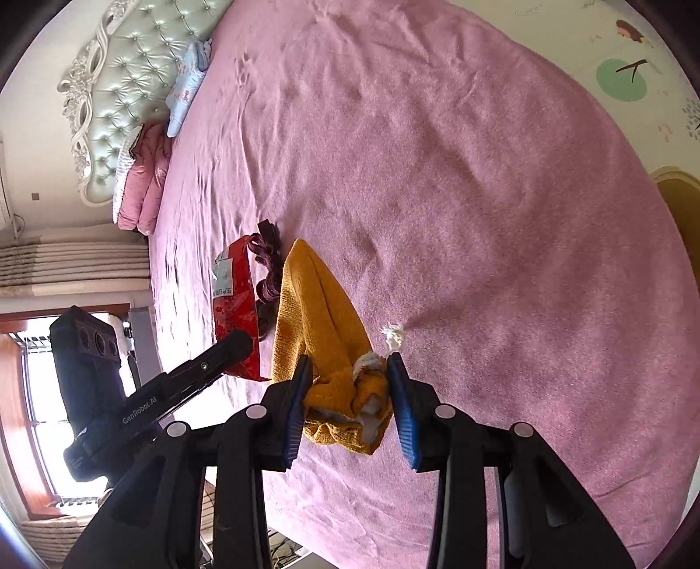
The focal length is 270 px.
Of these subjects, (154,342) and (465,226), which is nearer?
(465,226)

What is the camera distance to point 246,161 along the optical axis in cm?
38.5

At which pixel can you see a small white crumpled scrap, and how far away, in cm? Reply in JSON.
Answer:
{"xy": [394, 336], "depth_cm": 21.9}

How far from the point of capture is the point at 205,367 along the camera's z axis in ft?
0.487

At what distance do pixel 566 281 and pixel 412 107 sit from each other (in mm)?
187

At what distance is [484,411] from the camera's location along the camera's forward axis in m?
0.166

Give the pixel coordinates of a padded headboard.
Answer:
(127,88)

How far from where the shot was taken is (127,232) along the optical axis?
1.839m

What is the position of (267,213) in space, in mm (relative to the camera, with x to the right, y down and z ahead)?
(-110, -110, 345)

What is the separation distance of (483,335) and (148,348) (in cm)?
239.0

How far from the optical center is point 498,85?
0.140 meters

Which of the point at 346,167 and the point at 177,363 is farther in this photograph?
the point at 177,363

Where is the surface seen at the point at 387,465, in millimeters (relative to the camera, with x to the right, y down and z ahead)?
(39, 170, 227)

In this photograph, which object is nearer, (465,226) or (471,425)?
(471,425)

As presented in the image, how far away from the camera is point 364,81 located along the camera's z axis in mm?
223

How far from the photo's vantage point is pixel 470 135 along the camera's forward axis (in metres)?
0.165

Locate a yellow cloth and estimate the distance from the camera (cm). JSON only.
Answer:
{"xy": [315, 315], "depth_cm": 12.8}

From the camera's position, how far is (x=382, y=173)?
0.218 meters

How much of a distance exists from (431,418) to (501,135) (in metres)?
0.193

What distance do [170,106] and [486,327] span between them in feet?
5.963
